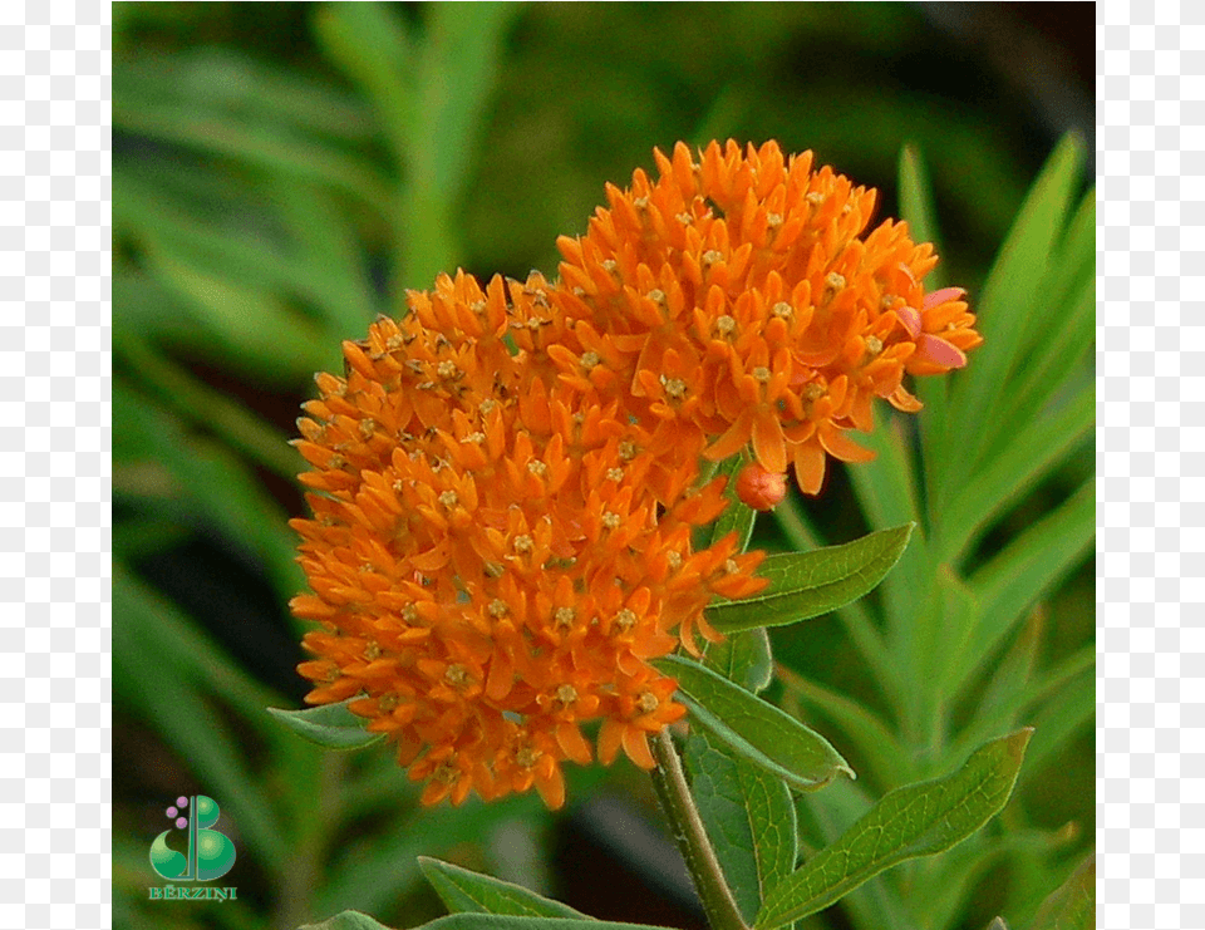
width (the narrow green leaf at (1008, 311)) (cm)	1
